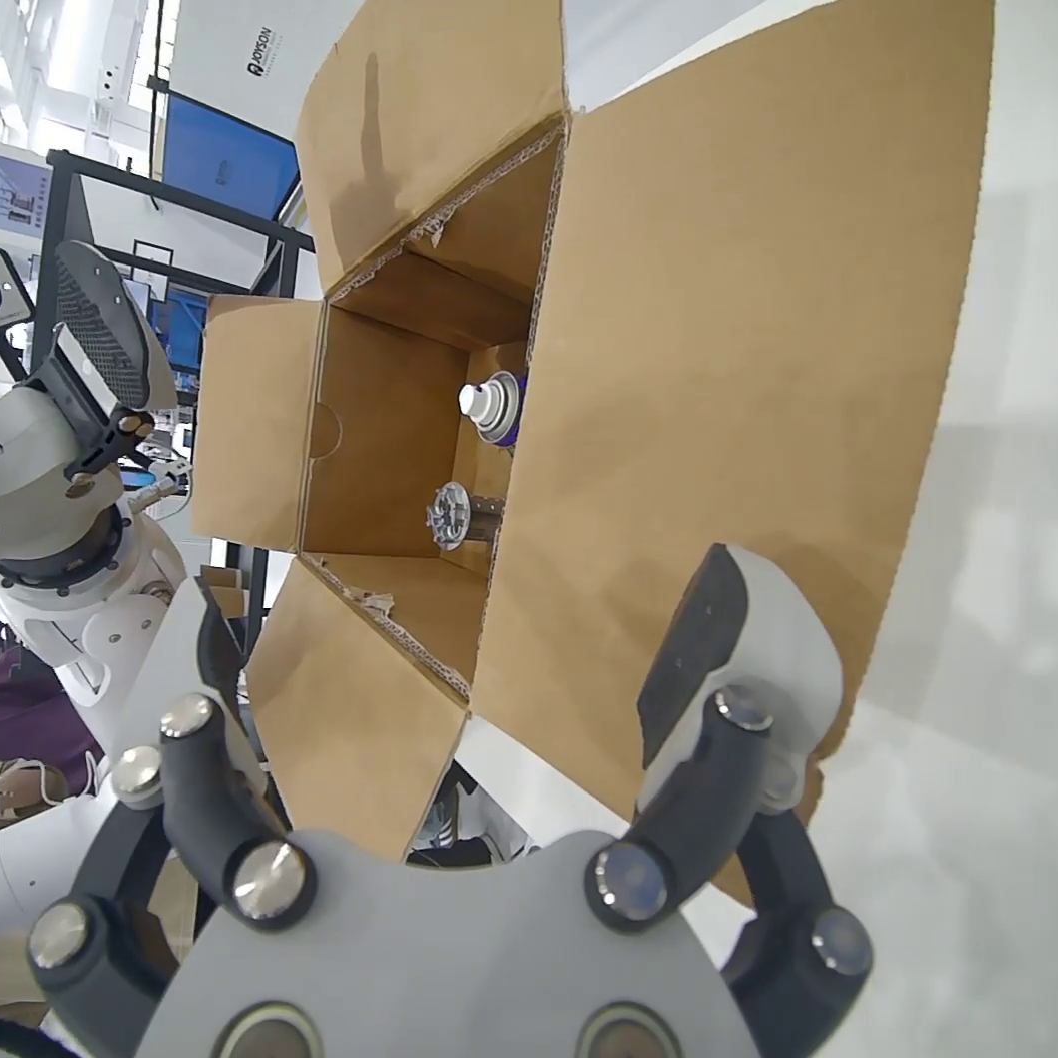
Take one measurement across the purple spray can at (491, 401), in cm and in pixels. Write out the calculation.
True size ≈ 4.1 cm
Endpoints: (483, 440), (497, 372)
Size in the image = √((497 − 483)² + (440 − 372)²) = 69 px
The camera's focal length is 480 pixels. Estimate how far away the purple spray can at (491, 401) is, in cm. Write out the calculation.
Distance = focal length × true size ÷ size in the image = 480 × 4.1 ÷ 69 = 28.5 cm
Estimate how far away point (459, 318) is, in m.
0.401
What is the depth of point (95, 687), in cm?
29.5
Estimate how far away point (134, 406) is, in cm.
16.7
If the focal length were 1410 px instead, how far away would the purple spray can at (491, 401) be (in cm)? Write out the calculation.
Distance = focal length × true size ÷ size in the image = 1410 × 4.1 ÷ 69 = 83.8 cm
